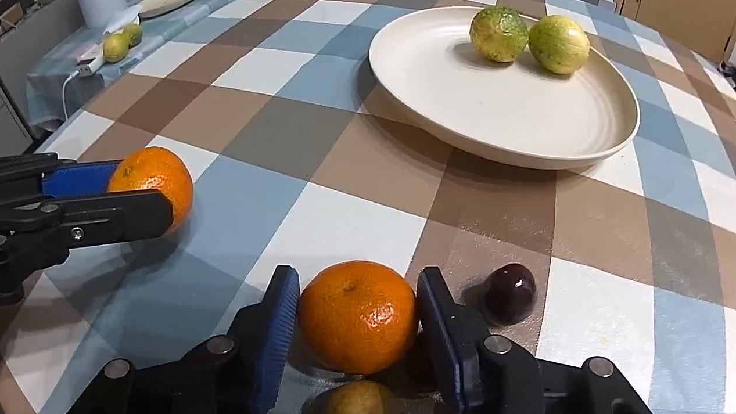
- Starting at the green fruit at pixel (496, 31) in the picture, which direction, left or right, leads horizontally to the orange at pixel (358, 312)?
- left
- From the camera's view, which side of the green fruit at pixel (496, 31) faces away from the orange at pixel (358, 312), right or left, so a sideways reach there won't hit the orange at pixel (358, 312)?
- right
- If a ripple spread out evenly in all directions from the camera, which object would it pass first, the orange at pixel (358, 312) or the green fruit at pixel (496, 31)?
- the orange
